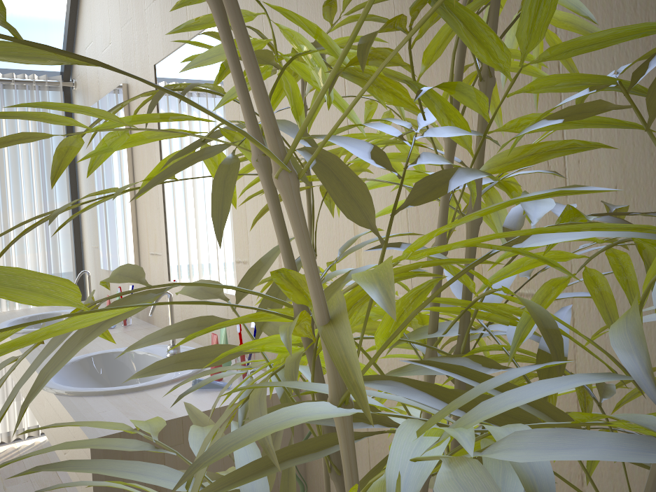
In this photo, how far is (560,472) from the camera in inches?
38.7

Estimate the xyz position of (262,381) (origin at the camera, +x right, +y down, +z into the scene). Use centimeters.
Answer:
(-4, 8, 38)

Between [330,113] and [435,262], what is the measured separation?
1157mm

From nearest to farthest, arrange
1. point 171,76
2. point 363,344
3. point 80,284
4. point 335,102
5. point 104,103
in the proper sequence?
point 335,102 < point 363,344 < point 171,76 < point 104,103 < point 80,284

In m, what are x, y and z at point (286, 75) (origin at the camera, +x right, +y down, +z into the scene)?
(-0.03, -0.13, 0.46)

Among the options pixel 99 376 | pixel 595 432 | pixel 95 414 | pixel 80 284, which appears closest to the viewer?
pixel 595 432

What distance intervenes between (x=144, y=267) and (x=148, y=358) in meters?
0.72

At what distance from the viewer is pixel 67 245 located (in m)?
3.67

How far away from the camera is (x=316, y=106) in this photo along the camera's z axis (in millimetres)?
251

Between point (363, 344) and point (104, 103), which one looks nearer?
point (363, 344)

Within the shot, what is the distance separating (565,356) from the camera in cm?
41

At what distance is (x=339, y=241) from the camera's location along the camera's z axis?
1.44 m

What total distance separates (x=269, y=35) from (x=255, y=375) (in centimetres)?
95

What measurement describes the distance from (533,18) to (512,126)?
0.35 ft

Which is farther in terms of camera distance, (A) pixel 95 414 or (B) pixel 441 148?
(A) pixel 95 414

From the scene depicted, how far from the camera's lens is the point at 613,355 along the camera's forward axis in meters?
0.88

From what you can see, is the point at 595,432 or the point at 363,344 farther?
the point at 363,344

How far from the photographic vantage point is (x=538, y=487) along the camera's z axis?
0.20 metres

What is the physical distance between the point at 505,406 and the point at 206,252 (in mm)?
1974

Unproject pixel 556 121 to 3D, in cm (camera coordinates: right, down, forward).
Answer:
(12, -7, 33)

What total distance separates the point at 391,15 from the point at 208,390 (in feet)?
3.48

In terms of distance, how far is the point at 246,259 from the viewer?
1868 mm

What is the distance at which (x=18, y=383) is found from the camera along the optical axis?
1.21 feet
